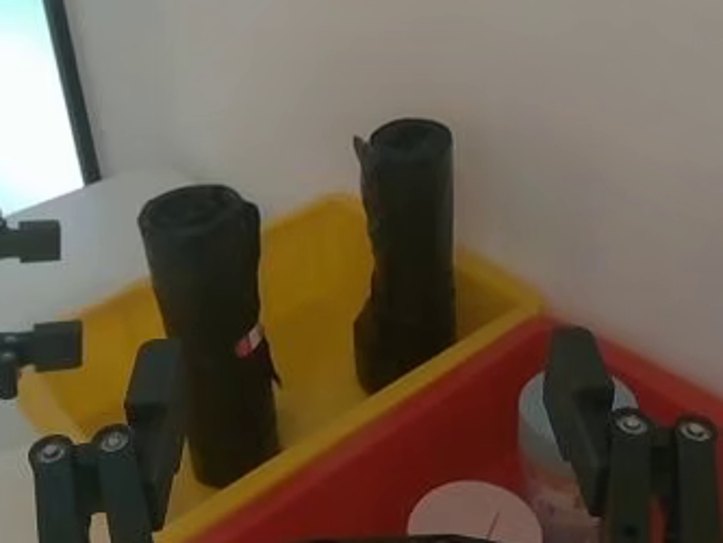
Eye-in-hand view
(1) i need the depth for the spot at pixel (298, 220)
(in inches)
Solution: The spot at pixel (298, 220) sits about 21.7 inches away.
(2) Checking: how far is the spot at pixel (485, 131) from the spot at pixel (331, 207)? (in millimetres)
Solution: I'd say 142 millimetres.
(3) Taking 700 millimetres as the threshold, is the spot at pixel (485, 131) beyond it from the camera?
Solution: Nope.
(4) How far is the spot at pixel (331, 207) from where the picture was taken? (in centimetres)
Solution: I'd estimate 56.2 centimetres.
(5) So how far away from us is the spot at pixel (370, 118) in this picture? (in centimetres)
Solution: 52.5 centimetres or so.
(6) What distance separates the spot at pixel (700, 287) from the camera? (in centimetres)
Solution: I'd say 38.9 centimetres.
